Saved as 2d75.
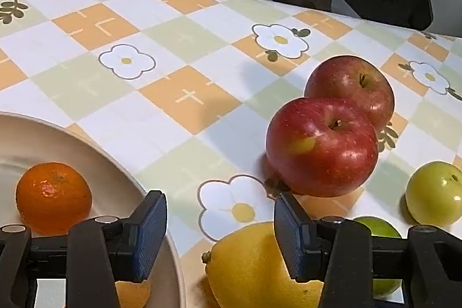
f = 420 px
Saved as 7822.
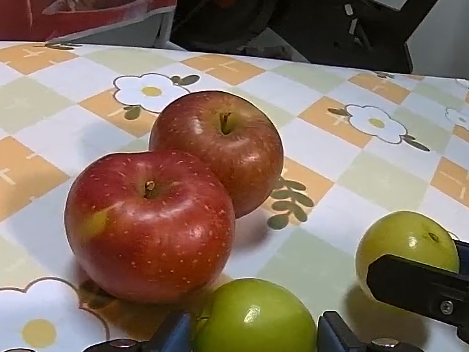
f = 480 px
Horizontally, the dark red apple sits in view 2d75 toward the right.
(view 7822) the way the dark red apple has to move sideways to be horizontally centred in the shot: right.
